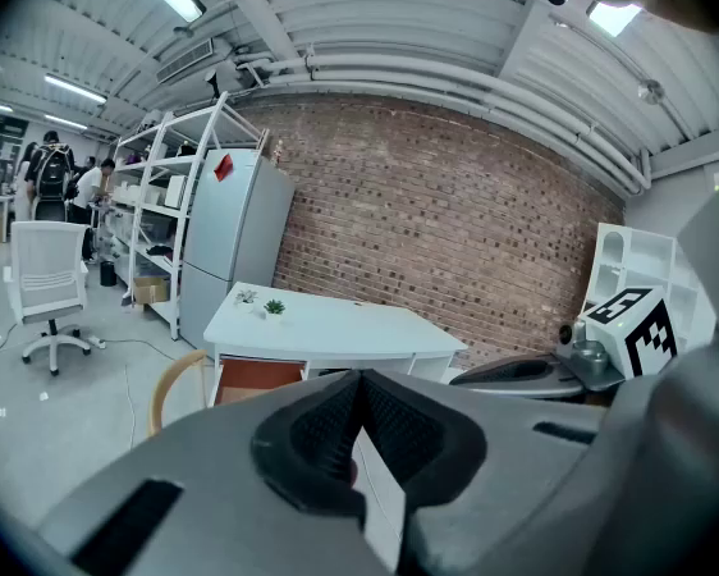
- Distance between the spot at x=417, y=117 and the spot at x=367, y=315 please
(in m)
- About 1.72 m
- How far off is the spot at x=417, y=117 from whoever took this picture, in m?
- About 1.30 m
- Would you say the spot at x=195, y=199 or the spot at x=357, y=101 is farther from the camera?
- The spot at x=357, y=101
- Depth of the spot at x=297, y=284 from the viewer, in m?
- About 1.68 m
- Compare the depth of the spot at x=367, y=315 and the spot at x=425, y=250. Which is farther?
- The spot at x=425, y=250
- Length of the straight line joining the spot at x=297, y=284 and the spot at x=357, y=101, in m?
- About 1.82 m
